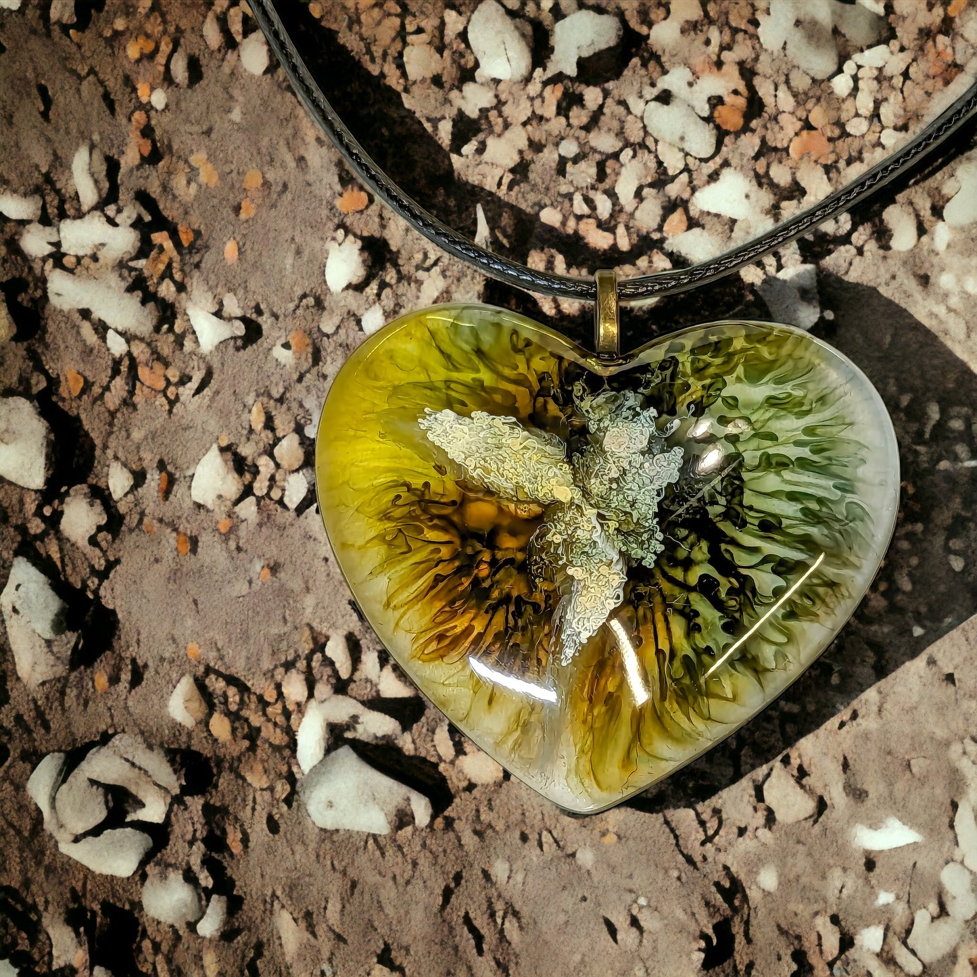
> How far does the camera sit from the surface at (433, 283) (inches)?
4.2 inches
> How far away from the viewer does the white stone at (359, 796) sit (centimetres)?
10.6 centimetres
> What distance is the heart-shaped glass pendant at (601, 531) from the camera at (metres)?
0.095 metres
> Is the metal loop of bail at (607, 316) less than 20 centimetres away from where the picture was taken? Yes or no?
yes
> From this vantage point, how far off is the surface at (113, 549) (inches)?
4.3 inches
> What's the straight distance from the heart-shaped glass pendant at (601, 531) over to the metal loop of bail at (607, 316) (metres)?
0.018 metres
